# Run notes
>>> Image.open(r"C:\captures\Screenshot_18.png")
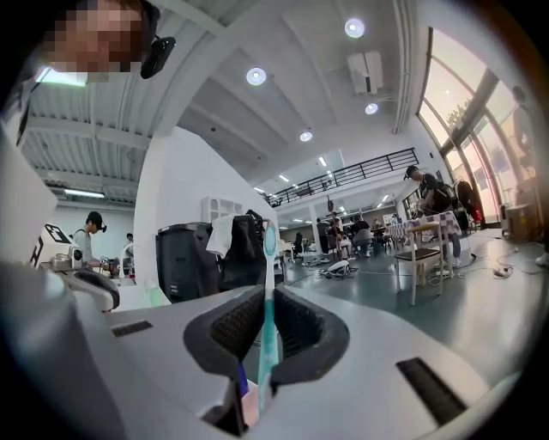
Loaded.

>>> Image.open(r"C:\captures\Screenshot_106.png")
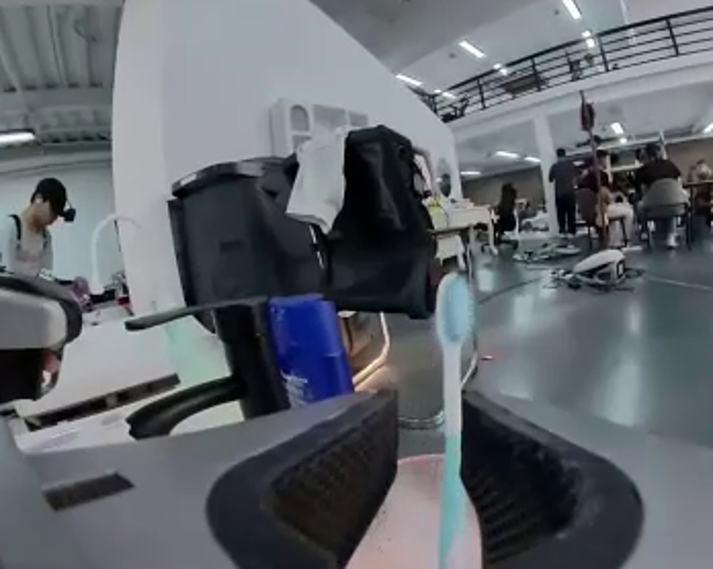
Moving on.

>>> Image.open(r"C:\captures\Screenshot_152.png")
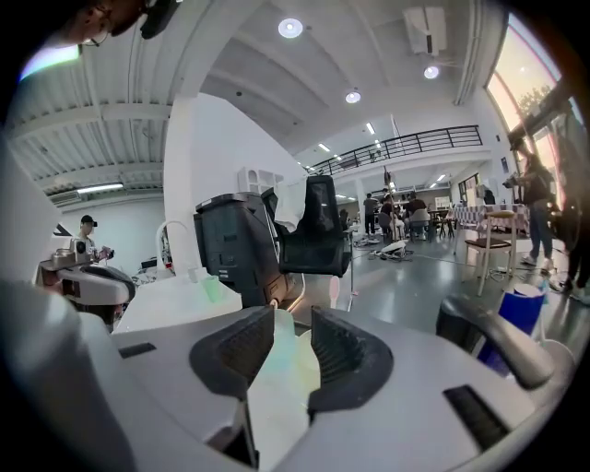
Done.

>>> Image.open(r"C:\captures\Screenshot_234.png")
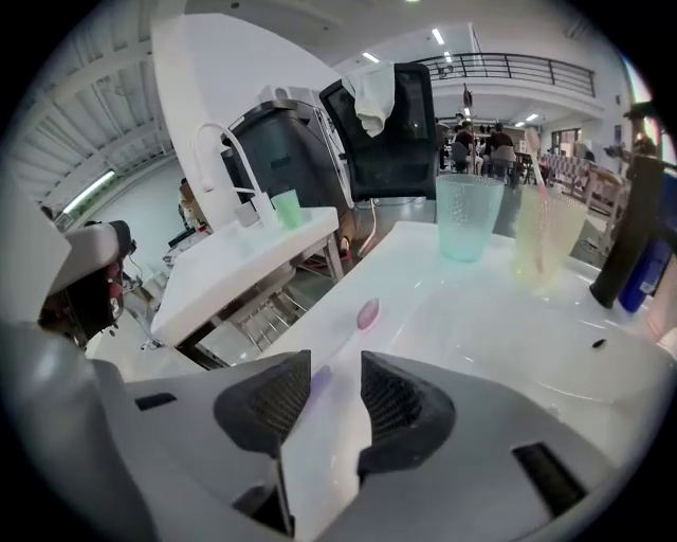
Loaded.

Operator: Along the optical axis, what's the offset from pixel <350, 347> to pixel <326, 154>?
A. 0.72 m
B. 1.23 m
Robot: A
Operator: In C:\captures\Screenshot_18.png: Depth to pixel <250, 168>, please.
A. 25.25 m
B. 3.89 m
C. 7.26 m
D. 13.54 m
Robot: C
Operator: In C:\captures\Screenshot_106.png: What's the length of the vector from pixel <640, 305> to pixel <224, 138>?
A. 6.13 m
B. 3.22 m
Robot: B
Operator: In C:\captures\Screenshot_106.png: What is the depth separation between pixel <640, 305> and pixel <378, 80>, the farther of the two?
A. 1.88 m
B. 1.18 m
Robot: A
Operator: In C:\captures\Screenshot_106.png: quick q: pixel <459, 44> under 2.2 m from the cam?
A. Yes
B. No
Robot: B
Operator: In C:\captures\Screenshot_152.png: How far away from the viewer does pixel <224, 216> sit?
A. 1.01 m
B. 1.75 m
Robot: A
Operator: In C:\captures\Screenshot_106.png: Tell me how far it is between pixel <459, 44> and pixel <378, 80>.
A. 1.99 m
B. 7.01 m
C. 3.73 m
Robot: C
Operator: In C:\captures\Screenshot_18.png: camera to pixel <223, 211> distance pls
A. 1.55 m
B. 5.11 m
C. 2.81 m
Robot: C
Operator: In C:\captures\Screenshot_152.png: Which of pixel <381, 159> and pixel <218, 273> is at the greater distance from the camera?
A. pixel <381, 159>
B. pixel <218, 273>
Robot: A
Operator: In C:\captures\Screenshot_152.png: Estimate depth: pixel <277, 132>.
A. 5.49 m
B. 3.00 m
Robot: A
